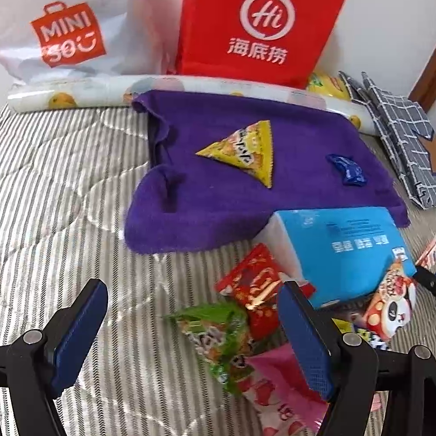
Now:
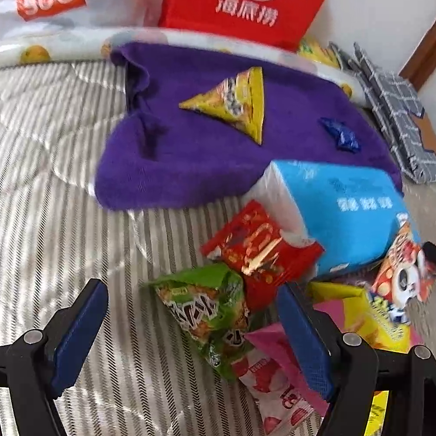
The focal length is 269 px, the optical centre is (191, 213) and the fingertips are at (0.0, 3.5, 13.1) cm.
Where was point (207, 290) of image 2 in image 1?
[216, 324]
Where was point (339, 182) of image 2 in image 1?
[336, 226]
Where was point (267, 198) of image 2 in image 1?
[271, 242]
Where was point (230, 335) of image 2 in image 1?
[236, 359]
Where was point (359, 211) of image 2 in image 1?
[354, 251]
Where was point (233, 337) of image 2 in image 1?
[239, 360]
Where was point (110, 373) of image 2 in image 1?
[137, 387]
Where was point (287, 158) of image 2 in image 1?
[291, 206]
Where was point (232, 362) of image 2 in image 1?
[237, 381]
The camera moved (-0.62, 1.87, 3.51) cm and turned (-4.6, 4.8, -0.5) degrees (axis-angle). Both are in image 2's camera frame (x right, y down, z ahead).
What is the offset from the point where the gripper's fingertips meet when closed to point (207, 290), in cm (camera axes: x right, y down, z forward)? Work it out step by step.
Same point in image 1: (216, 324)
Lens distortion: too large to triangulate
Estimated depth ≈ 13.9 cm
Right of the camera = (x - centre x) · depth / focal length = (207 - 191) · 13.9 / 269 = 0.8 cm
Down from the camera = (y - centre y) · depth / focal length = (290 - 213) · 13.9 / 269 = 4.0 cm
From the fingertips = (right, down, depth) - fingertips = (0.8, 4.0, 13.9) - (0.0, 3.5, 13.1) = (0.8, 0.5, 0.8) cm
Between the fingers? maybe
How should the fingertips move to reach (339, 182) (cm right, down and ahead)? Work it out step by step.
Same point in image 1: (336, 226)
Lens distortion: noticeable, but triangulation still works here
With the camera's turn undone = (336, 226) rotated by (4.6, -4.8, 0.5) degrees = (308, 205)
Parallax in x = 308 - 339 = -31 px
Pixels from centre = 308 - 191 = 117 px
Depth = (focal length · move right - pixels from centre · move ahead) / parallax = (269 · (-0.62) - 117 · 3.51) / (-31) = (-166.78 - 410.67) / (-31) = -577.45 / (-31) = 18.6 cm
Right of the camera ≈ 11.5 cm
Down from the camera ≈ -2.4 cm
From the fingertips = (right, down, depth) - fingertips = (11.5, -2.4, 18.6) - (0.0, 3.5, 13.1) = (11.5, -5.9, 5.5) cm
Between the fingers? no
